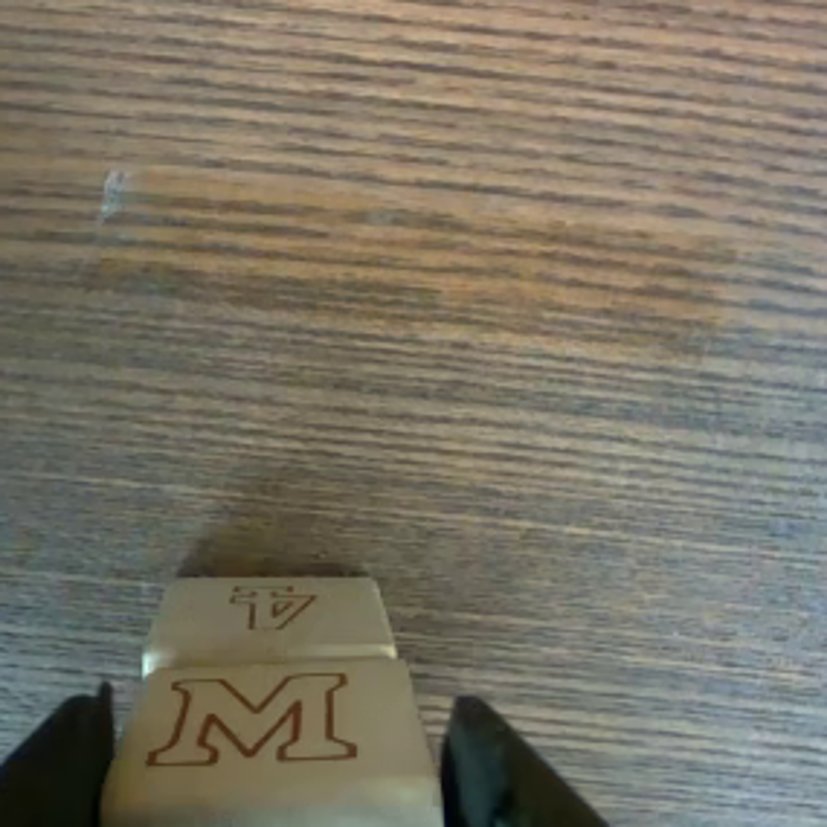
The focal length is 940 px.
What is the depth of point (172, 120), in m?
0.134
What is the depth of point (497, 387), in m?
0.137
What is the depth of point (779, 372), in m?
0.136
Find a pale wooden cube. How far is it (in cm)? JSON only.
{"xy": [271, 805], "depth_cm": 7.9}
